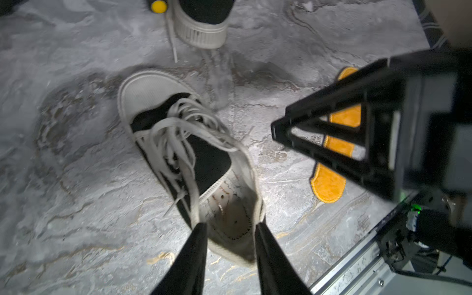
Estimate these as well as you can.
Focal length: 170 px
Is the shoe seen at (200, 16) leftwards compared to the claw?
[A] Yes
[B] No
A
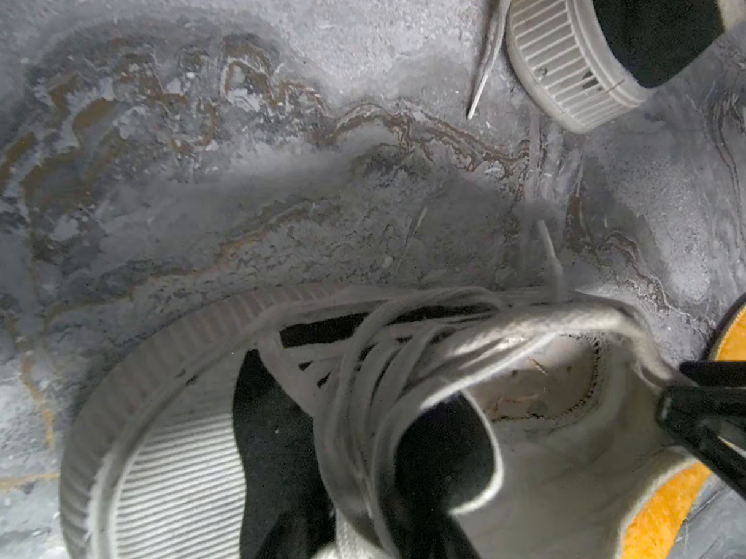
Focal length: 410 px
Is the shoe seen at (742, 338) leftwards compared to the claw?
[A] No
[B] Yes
A
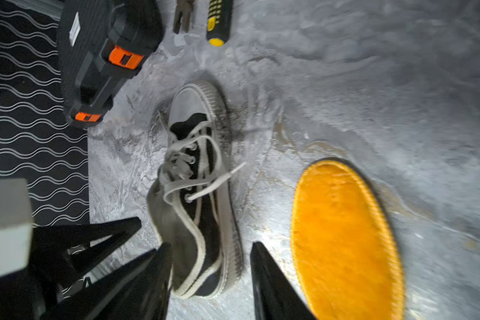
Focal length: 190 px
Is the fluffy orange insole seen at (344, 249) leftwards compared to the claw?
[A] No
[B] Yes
A
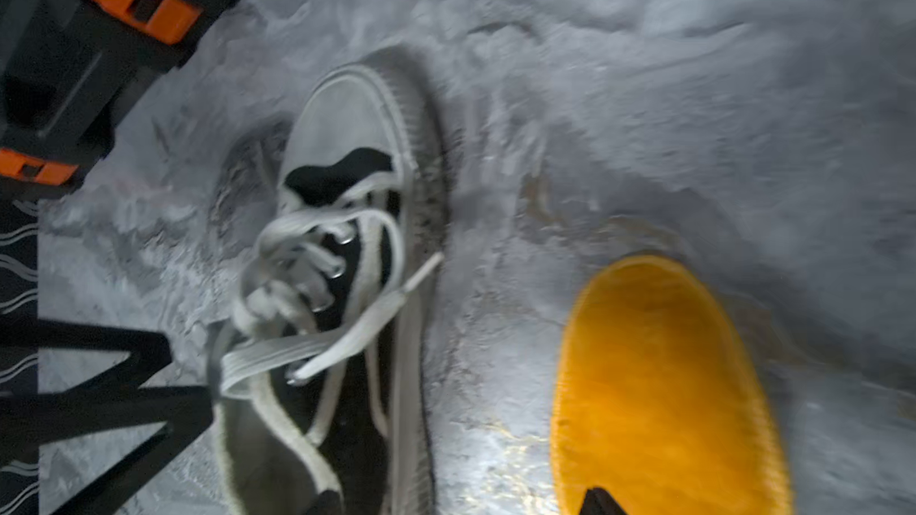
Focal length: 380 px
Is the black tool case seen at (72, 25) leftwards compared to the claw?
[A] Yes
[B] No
A
